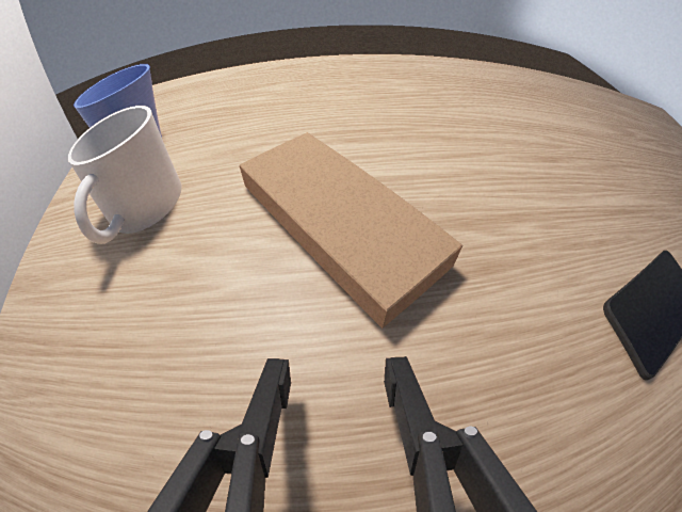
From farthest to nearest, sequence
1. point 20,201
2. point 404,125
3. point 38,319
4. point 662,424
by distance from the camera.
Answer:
point 20,201 → point 404,125 → point 38,319 → point 662,424

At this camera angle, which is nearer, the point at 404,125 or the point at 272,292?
the point at 272,292

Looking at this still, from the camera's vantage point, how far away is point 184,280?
20.3cm

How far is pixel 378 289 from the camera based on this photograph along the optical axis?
0.170 m

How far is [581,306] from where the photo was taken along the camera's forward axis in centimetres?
18.4

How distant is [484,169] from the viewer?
269 millimetres

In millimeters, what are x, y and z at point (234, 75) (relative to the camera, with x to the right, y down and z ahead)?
(-161, -274, 415)

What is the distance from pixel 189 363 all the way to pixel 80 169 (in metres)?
0.159

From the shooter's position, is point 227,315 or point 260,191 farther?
point 260,191

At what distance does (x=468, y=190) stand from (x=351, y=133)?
0.416 ft

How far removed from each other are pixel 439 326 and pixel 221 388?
0.131 metres

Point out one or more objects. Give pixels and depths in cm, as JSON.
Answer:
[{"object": "mug", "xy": [124, 174], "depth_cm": 18.9}, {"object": "cup", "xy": [120, 98], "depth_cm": 22.8}, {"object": "box", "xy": [352, 225], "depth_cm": 19.7}, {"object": "phone", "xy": [649, 314], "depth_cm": 16.6}]

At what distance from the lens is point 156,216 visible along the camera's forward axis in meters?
0.232

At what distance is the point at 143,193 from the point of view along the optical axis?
21.1cm

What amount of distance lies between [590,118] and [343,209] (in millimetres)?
461

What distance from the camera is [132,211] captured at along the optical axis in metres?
0.214

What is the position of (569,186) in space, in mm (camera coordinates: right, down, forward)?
(230, -70, 261)

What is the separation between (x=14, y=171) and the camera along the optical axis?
312 millimetres
